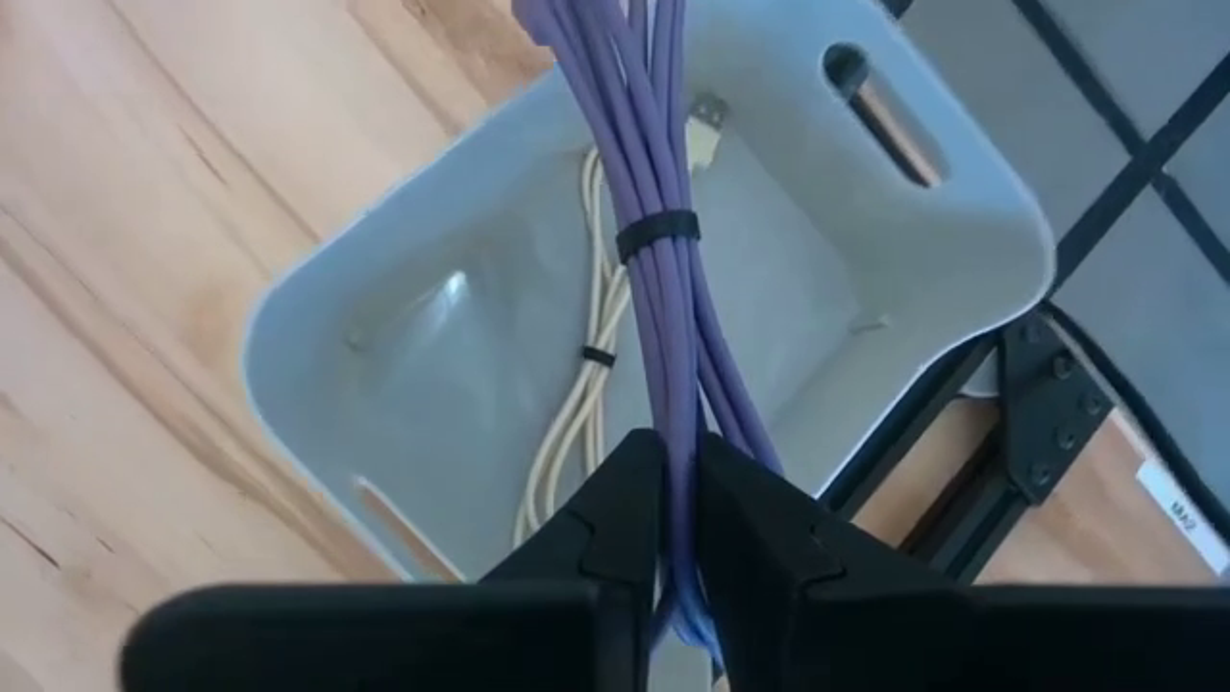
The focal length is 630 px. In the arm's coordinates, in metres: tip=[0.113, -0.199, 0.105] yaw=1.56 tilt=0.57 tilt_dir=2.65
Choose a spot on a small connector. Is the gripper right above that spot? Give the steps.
Small connector: at (706, 116)
Where the gripper would land: (554, 445)
Offset right in the picture ~ 0.055 m
Offset up in the picture ~ 0.125 m
Picture right, in the arm's axes = (cos(yaw), sin(yaw)) = (cos(1.56), sin(1.56)) = (0.011, 1.000)
Picture up, in the arm's axes = (-sin(yaw), cos(yaw)) = (-1.000, 0.011)
Move = offset right * picture right + offset up * picture up = 0.055 * (0.011, 1.000) + 0.125 * (-1.000, 0.011) = (-0.124, 0.056) m
Target = tip + move = (0.113, -0.199) + (-0.124, 0.056) = (-0.011, -0.143) m
Distance to move = sqrt((-0.124)**2 + 0.056**2) = 0.136 m
Lined up (within 0.02 m)? 0.136 >= 0.02, so no
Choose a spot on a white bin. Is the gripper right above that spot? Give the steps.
White bin: at (412, 362)
Where the gripper would land: (554, 445)
Offset right in the picture ~ -0.047 m
Offset up in the picture ~ 0.026 m
Picture right, in the arm's axes = (cos(yaw), sin(yaw)) = (cos(1.56), sin(1.56)) = (0.011, 1.000)
Picture up, in the arm's axes = (-sin(yaw), cos(yaw)) = (-1.000, 0.011)
Move = offset right * picture right + offset up * picture up = -0.047 * (0.011, 1.000) + 0.026 * (-1.000, 0.011) = (-0.027, -0.047) m
Target = tip + move = (0.113, -0.199) + (-0.027, -0.047) = (0.086, -0.246) m
Distance to move = sqrt((-0.027)**2 + (-0.047)**2) = 0.054 m
Lined up (within 0.02 m)? 0.054 >= 0.02, so no
